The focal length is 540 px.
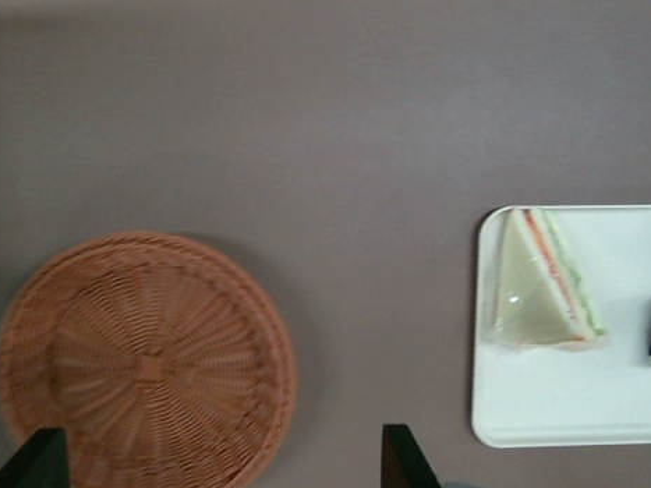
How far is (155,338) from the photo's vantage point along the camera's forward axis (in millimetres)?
553

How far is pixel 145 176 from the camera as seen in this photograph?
1.784ft

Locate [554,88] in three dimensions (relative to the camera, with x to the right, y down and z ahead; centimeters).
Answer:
(23.4, -16.0, 57.0)

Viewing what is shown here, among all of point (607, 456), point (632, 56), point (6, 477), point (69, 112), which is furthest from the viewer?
point (607, 456)

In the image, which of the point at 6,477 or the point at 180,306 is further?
the point at 180,306

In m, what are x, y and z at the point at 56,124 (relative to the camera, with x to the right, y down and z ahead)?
(-0.272, -0.120, 0.531)

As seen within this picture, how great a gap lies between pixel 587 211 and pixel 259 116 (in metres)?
0.36

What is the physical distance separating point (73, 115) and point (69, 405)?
0.30 meters

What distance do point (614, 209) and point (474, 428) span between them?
280 mm

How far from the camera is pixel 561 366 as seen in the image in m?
0.61

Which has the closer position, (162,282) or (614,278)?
(162,282)

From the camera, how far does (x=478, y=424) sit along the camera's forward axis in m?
0.60

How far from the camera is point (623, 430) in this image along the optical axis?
62.4cm

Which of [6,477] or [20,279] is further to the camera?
[20,279]

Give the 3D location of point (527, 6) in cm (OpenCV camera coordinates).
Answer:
(20.3, -23.9, 55.7)

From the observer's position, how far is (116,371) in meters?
0.56

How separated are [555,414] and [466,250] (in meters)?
0.22

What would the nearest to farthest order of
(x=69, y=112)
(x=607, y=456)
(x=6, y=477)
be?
1. (x=6, y=477)
2. (x=69, y=112)
3. (x=607, y=456)

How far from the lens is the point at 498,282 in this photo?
589mm

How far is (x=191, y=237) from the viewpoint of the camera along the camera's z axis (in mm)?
554

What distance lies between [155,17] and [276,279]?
290mm

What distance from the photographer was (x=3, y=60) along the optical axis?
519mm

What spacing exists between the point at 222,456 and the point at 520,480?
0.34m
